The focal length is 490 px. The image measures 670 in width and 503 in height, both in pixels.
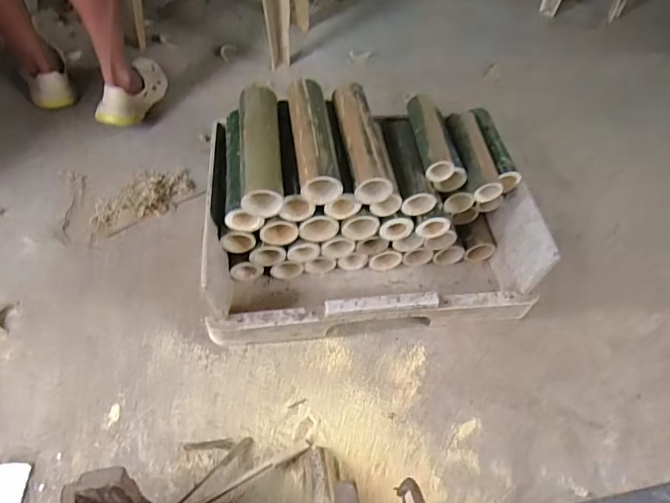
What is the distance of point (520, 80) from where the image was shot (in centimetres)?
152.6

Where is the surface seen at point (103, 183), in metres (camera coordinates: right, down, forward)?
(-0.505, -0.148, 1.072)

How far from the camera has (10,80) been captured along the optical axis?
1243 millimetres

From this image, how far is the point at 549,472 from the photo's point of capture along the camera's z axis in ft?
2.644

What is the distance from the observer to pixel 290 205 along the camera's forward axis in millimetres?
842

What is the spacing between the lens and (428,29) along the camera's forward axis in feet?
5.366

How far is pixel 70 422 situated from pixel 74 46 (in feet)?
3.449

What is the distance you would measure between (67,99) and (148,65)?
21.5 centimetres

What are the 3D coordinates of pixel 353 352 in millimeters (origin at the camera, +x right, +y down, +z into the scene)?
(34, 184, 900)

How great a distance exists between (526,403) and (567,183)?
0.579 meters

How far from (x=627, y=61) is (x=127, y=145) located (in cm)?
158.9

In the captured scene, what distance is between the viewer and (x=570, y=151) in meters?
1.282

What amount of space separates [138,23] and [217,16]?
0.296 meters

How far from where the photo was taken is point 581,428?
2.817ft

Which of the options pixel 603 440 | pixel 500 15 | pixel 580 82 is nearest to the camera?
pixel 603 440

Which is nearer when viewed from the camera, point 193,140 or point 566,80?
point 193,140

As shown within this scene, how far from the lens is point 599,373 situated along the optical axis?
0.940 meters

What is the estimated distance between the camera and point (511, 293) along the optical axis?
91.8 centimetres

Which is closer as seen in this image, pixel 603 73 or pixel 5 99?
pixel 5 99

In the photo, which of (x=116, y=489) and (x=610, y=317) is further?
(x=610, y=317)

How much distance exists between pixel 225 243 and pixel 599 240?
822 millimetres

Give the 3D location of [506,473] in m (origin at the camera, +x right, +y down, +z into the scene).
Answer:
(0.276, 0.358, 0.793)

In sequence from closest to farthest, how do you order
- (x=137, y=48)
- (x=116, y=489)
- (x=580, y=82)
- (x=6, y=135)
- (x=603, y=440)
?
1. (x=116, y=489)
2. (x=603, y=440)
3. (x=6, y=135)
4. (x=137, y=48)
5. (x=580, y=82)
